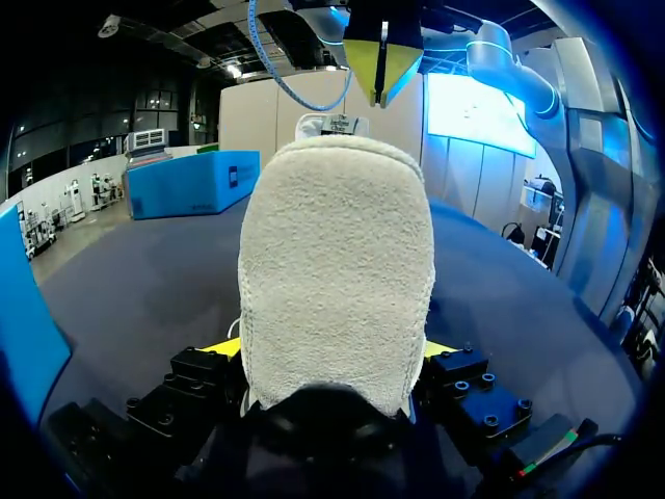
what depth is the surface at <264, 160> at
Tell me briefly. The camera is 239 centimeters from the surface at <264, 160>.
Range to the surface at <386, 157>? Tell me briefly. The depth is 7 centimeters.
How far away from the viewer does the surface at <344, 104> sit? Tell me briefly. I'd estimate 188 centimeters.
Give me the range from the camera to the surface at <399, 222>. Tell me briefly. 7 centimeters or so.
please estimate depth for the surface at <456, 171>
Tell me briefly. I'd say 199 centimeters.
What's the range from the camera to the surface at <432, 190>? Tell me briefly. It's 202 centimeters away.
Tell me the distance from the viewpoint to the surface at <462, 183>. Tell me briefly. The camera is 204 centimeters from the surface at <462, 183>.
